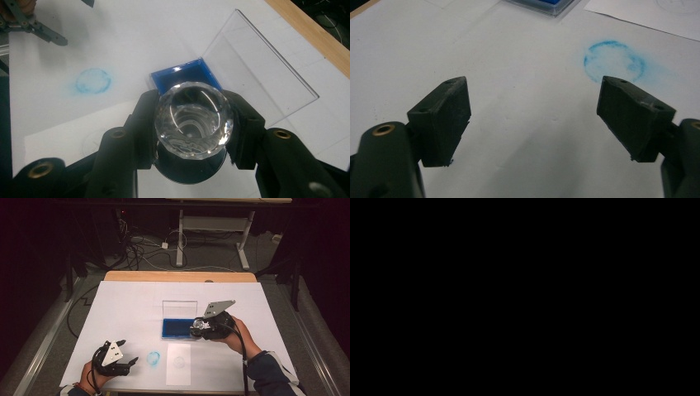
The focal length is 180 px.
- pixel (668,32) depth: 0.150 meters.
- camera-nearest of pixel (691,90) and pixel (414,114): Pixel (414,114).
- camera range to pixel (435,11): 0.253 meters.
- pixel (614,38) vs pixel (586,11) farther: Pixel (586,11).
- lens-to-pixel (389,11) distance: 0.285 meters.
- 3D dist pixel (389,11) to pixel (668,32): 0.375 meters.
